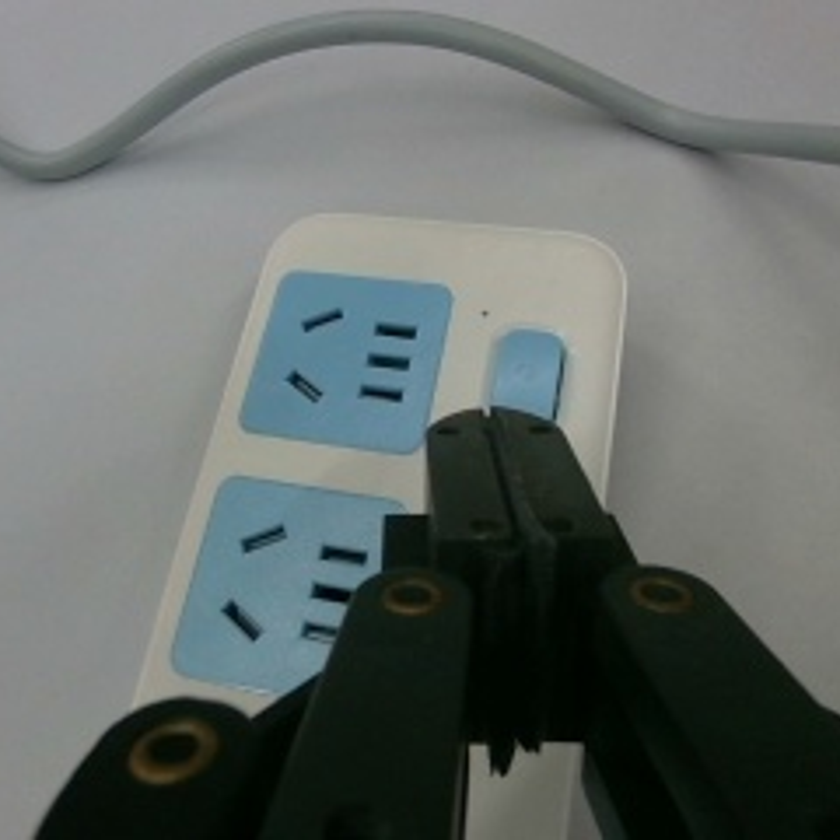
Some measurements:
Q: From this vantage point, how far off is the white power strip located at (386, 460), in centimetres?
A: 13.2 centimetres
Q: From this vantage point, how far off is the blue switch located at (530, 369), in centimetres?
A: 13.6 centimetres
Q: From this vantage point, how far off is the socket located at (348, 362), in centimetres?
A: 14.0 centimetres
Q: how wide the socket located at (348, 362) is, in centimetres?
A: 3.4 centimetres
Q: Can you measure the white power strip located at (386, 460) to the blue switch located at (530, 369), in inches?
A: 1.2 inches
